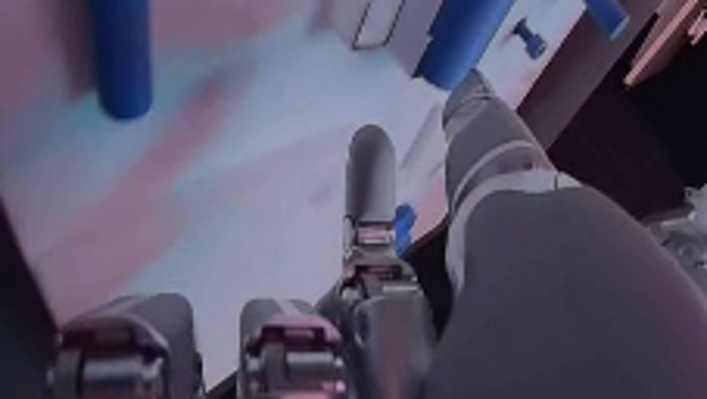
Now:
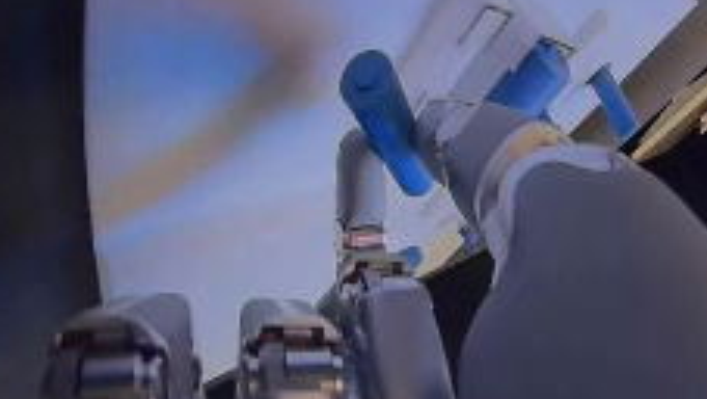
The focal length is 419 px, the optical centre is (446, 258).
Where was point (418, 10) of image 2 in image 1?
out of view
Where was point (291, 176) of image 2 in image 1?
[234, 137]
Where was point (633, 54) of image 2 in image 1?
out of view
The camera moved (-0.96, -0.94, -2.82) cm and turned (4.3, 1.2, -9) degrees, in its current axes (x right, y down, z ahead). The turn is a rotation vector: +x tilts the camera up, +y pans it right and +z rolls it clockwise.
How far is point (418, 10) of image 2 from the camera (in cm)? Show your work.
Same point in image 1: out of view, so can't triangulate
Depth by eye ≈ 13.8 cm
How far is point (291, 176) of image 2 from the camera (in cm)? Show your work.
Same point in image 1: (234, 137)
Lens distortion: too large to triangulate
Depth by eye ≈ 17.2 cm
